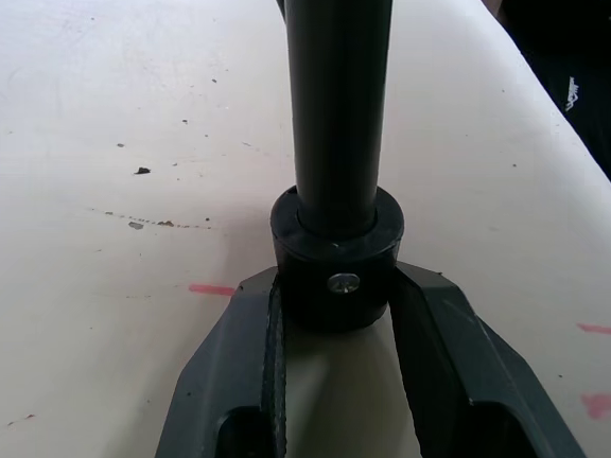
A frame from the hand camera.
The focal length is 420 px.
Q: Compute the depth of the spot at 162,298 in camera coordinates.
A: 4 in, roughly.
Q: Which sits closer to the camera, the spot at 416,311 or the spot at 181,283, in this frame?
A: That's the spot at 416,311.
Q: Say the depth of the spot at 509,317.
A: Somewhere near 4 in.
